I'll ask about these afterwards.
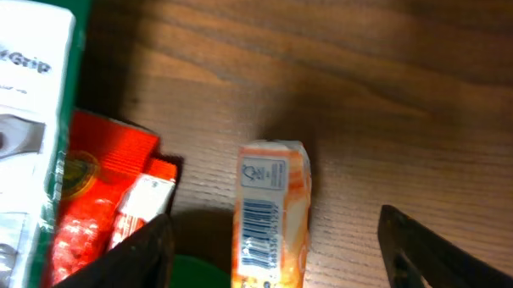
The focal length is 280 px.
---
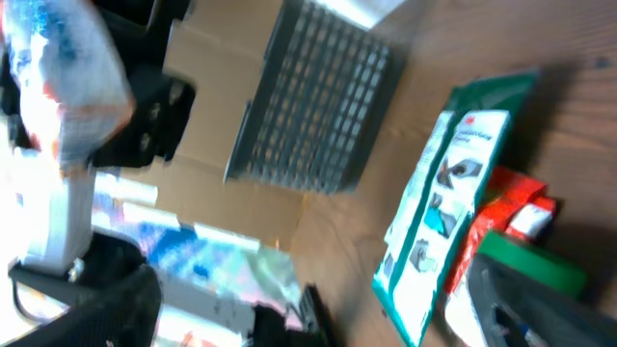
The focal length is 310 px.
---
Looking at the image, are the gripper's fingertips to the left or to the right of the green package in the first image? right
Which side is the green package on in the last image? right
